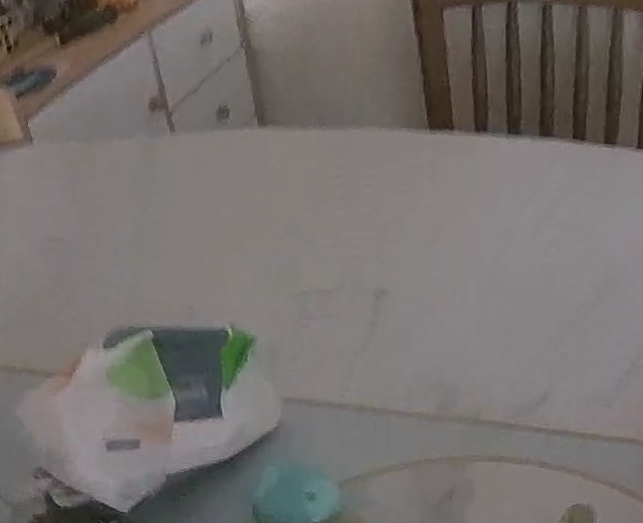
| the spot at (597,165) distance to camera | 52.5 centimetres |
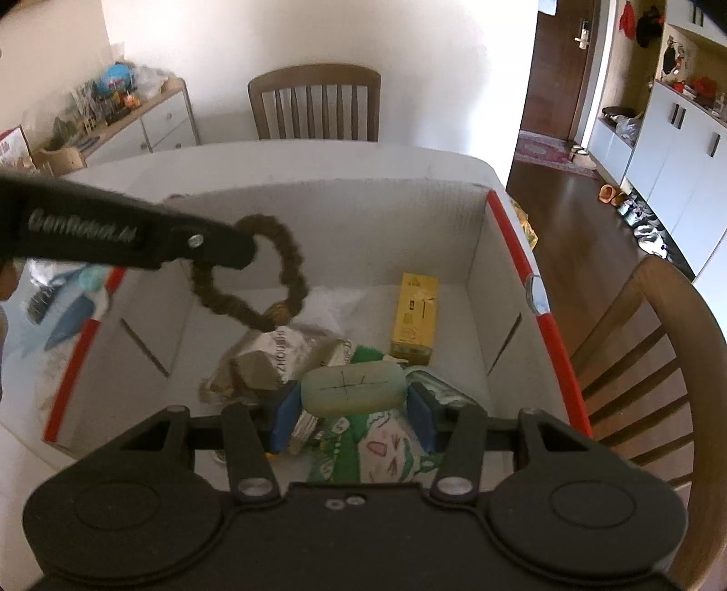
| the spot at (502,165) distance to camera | 117.6 centimetres |
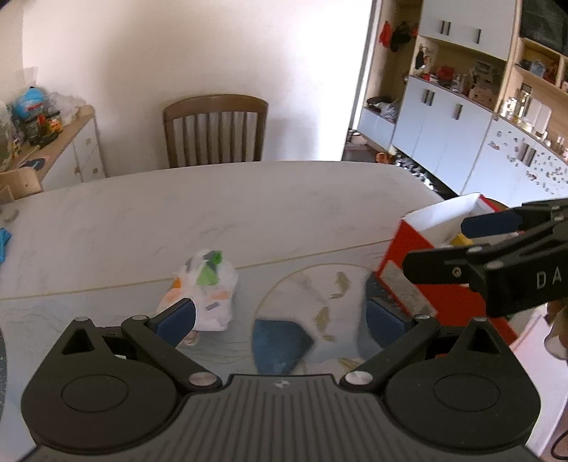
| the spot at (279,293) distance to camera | 34.1 centimetres |
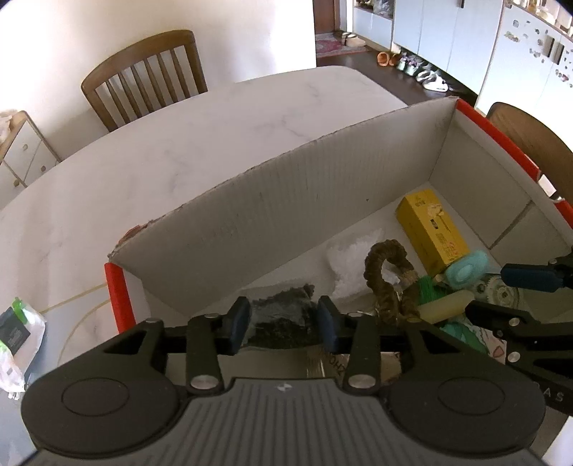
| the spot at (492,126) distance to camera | 13.7 centimetres |
